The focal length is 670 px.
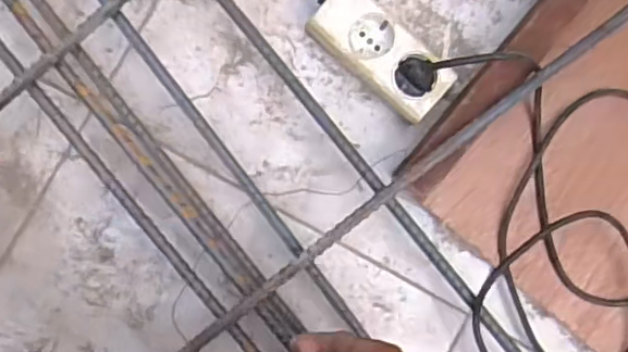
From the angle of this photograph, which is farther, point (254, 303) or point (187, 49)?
point (187, 49)

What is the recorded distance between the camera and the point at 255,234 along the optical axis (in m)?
0.610

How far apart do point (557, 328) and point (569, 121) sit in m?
0.199

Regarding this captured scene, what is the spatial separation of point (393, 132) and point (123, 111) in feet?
0.814

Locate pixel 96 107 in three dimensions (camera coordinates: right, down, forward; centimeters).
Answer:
(-18.3, -5.8, 56.4)

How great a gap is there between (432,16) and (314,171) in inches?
7.48

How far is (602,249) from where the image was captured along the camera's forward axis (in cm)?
63.8

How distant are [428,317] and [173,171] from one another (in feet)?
0.899

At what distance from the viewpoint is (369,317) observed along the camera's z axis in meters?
0.626

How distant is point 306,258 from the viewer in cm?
56.1

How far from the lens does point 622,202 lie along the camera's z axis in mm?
638

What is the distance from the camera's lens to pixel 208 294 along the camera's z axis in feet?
1.867

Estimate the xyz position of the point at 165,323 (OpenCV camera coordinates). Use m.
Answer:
(-0.135, 0.135, 0.613)

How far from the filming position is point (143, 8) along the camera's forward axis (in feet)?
2.036

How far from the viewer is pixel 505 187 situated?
0.628 meters

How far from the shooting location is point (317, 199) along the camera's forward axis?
62.8cm

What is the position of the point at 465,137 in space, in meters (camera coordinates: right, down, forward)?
(0.129, -0.033, 0.569)

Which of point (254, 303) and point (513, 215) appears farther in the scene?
point (513, 215)

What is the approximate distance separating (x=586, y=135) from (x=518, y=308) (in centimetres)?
17.6

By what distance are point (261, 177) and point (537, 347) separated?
0.304 meters

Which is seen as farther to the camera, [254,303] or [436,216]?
[436,216]
